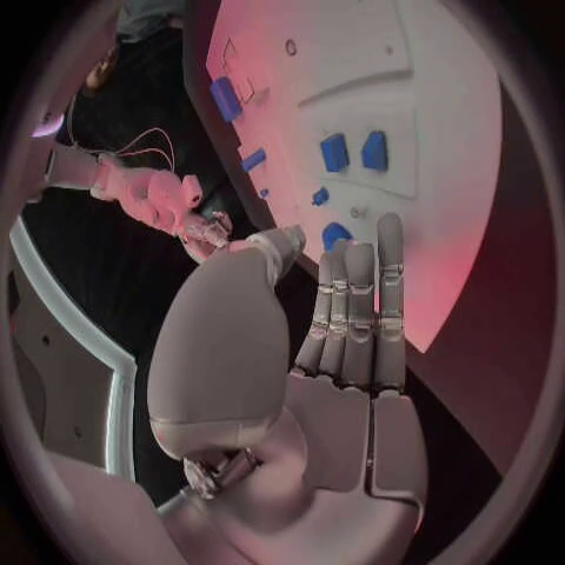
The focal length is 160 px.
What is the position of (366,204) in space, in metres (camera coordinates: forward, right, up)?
(0.132, 0.078, 0.060)

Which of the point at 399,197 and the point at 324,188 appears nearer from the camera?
the point at 399,197

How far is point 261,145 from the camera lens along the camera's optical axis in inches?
8.91

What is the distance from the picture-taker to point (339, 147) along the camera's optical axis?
105mm

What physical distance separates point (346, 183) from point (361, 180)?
2.5 cm

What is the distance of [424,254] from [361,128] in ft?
0.32

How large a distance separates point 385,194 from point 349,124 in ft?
0.18

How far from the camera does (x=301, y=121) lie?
0.13m

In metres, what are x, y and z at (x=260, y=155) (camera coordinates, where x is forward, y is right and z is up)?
(0.207, -0.035, 0.151)

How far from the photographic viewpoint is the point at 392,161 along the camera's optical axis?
82mm

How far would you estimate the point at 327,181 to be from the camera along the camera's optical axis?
0.522 feet

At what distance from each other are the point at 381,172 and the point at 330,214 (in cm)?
10.0

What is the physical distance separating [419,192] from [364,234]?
78mm

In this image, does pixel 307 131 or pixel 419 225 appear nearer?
pixel 419 225

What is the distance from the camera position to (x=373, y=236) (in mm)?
148

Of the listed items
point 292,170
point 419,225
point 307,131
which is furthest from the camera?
point 292,170

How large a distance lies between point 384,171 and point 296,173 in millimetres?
134

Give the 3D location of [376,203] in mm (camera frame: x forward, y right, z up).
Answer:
(123, 83, 58)

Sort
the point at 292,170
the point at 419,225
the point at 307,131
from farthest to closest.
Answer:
the point at 292,170 > the point at 307,131 > the point at 419,225

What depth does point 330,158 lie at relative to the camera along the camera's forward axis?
109 mm

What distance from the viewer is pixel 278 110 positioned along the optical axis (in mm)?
146

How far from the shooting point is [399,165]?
0.261ft
